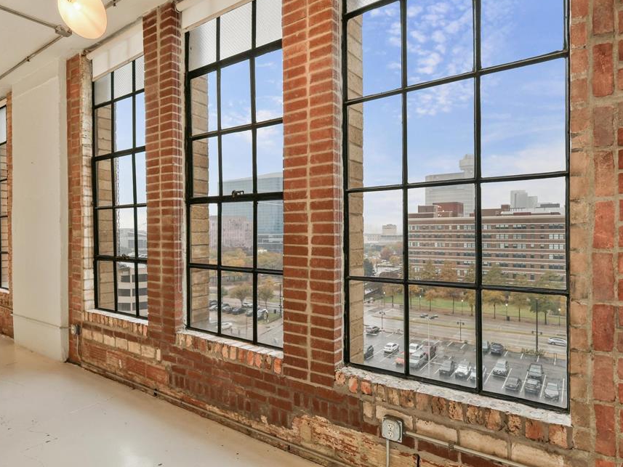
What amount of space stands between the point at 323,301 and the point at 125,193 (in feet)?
7.92

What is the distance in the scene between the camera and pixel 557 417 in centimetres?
160

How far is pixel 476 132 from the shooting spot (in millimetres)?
1810

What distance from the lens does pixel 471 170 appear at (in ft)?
6.01

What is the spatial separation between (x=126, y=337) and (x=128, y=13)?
273 centimetres

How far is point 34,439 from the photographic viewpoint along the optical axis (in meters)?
2.48

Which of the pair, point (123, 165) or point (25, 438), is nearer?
point (25, 438)

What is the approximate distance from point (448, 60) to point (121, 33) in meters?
2.92

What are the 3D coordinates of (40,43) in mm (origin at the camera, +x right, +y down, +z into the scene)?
(-2635, -1843, 3572)

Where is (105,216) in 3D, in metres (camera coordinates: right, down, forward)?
(-2.08, -0.17, 3.75)

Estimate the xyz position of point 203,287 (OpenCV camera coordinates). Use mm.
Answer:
(-855, 428, 2952)

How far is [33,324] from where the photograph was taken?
422cm

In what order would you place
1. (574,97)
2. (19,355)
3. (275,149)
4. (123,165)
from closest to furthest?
(574,97) < (275,149) < (123,165) < (19,355)

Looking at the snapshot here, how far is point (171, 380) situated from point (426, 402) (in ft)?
6.58

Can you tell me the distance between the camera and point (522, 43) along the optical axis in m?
1.70

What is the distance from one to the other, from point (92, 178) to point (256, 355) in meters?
2.68

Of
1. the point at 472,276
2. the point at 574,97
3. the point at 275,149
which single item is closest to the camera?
the point at 574,97

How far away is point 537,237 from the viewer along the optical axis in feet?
5.54

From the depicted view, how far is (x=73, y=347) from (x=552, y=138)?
4420 mm

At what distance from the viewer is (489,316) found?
1.80 meters

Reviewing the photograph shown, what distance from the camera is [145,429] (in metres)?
2.59

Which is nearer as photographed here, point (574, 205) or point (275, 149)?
point (574, 205)

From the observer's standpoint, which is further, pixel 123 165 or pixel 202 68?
pixel 123 165
